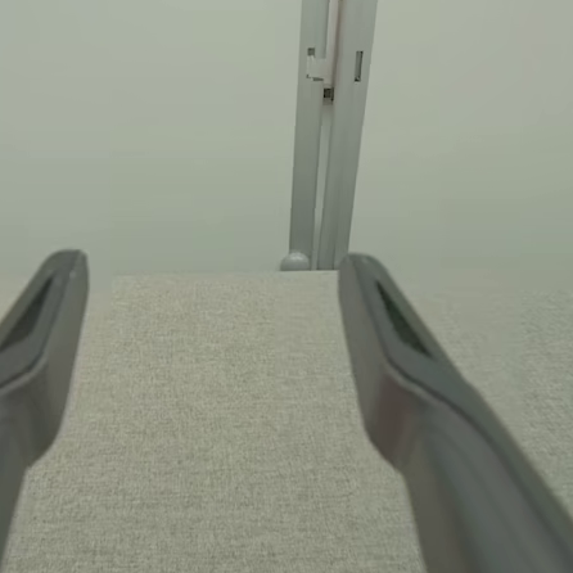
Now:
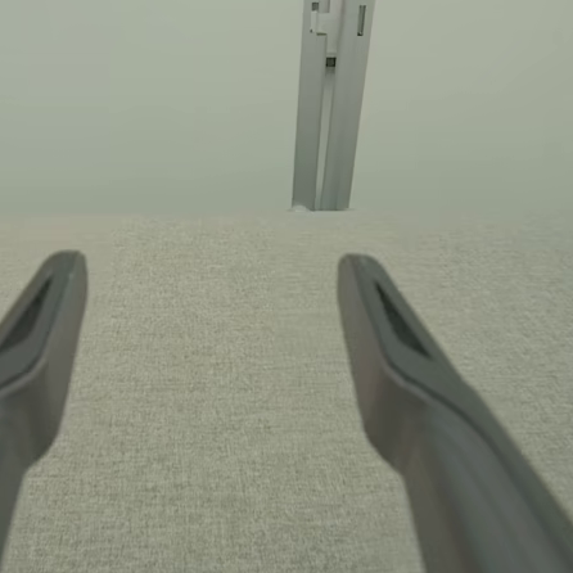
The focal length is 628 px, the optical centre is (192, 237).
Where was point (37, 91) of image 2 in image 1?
[25, 139]
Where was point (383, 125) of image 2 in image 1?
[381, 172]
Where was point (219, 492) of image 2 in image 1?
out of view
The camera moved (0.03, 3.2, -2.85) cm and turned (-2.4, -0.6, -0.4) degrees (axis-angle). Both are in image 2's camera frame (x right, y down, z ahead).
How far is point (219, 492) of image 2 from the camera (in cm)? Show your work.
Same point in image 1: out of view, so can't triangulate
Estimated depth: about 26.0 cm
